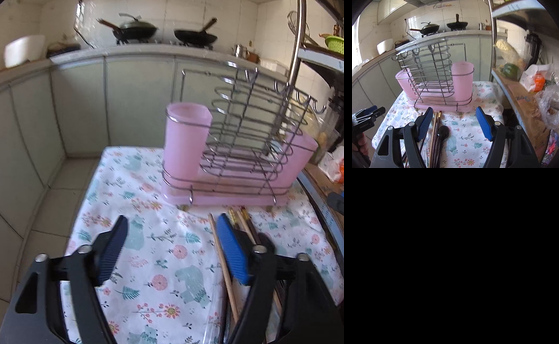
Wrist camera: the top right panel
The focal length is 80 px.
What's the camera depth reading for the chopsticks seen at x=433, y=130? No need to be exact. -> The camera sees the chopsticks seen at x=433, y=130 at a depth of 23 cm.
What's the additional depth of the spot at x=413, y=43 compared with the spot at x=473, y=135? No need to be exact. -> The extra depth of the spot at x=413, y=43 over the spot at x=473, y=135 is 59 cm.
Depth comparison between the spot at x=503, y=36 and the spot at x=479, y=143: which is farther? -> Checking the spot at x=503, y=36 against the spot at x=479, y=143, the farther from the camera turns out to be the spot at x=503, y=36.
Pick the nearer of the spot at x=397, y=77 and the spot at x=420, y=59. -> Out of the spot at x=397, y=77 and the spot at x=420, y=59, closest to the camera is the spot at x=397, y=77.
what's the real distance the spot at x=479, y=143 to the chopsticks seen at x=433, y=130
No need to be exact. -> distance from the spot at x=479, y=143 to the chopsticks seen at x=433, y=130 is roughly 15 cm
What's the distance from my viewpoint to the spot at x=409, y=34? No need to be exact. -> The camera is separated from the spot at x=409, y=34 by 113 cm.
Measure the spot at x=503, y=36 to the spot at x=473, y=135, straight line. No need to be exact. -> The straight-line distance between the spot at x=503, y=36 and the spot at x=473, y=135 is 105 cm.
